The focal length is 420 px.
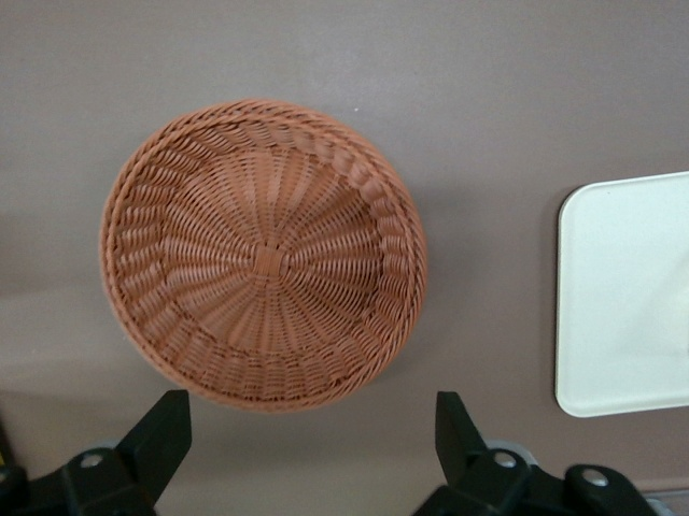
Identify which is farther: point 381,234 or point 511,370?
point 511,370

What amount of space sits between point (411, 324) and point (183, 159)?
25.4 cm

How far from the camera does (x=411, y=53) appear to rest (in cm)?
37.1

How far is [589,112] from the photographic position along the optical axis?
0.387 m

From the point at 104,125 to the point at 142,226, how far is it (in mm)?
102

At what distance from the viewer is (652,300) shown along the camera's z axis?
0.441m

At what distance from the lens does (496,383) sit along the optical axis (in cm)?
47.2

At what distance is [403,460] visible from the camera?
50.3 centimetres

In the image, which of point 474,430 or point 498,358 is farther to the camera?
point 498,358

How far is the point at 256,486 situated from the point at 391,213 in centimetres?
38.3

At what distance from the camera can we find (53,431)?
1.608ft

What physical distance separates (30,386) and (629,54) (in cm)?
70.2

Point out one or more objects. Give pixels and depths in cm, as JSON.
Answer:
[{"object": "tray", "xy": [624, 290], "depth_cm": 43.7}, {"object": "basket", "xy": [264, 328], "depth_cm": 43.8}]

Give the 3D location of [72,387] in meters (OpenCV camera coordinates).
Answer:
(-0.313, 0.141, 0.473)

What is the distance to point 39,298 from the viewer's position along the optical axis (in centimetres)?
44.0

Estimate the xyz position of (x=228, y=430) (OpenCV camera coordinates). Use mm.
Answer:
(-140, 197, 490)

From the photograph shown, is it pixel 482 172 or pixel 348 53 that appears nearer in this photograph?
pixel 348 53

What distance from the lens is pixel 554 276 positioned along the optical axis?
43.4 cm
